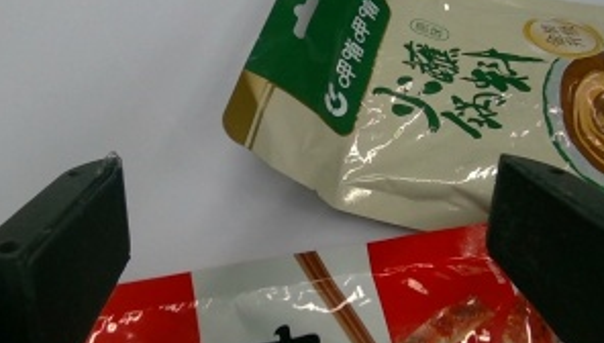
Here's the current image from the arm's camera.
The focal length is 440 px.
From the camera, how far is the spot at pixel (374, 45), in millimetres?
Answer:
It's roughly 190mm from the lens.
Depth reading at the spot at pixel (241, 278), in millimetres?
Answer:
The depth is 145mm.
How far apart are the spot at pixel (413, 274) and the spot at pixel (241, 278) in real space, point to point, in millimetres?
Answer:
About 54mm apart.
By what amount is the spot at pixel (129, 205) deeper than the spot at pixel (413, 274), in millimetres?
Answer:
Just about 24mm.
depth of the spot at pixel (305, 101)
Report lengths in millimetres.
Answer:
Somewhere near 159mm.
